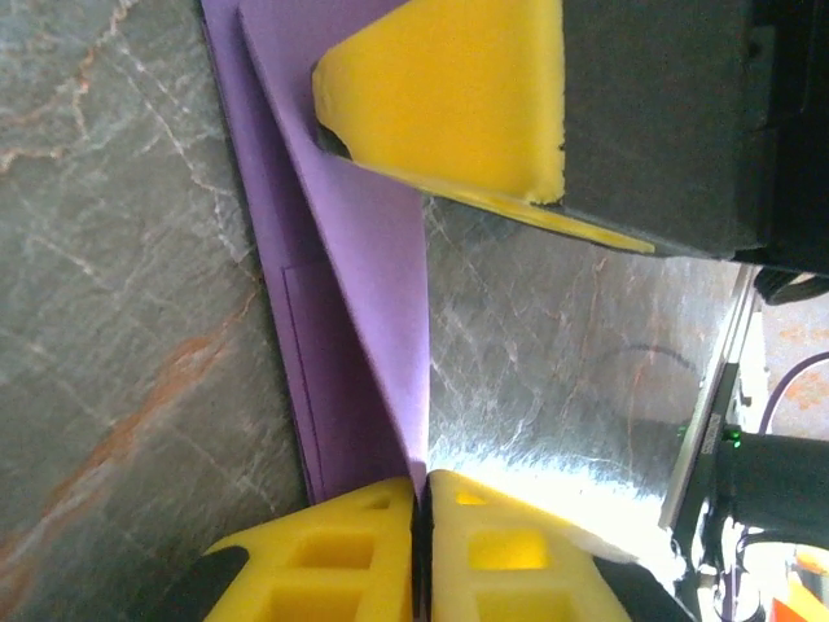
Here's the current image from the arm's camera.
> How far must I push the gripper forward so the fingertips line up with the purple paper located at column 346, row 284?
I'd say 0.6 inches.
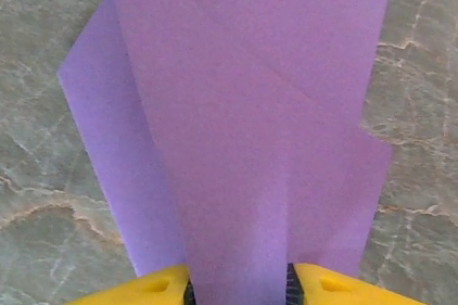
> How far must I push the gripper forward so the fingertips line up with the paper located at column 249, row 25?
I'd say 2.2 inches.
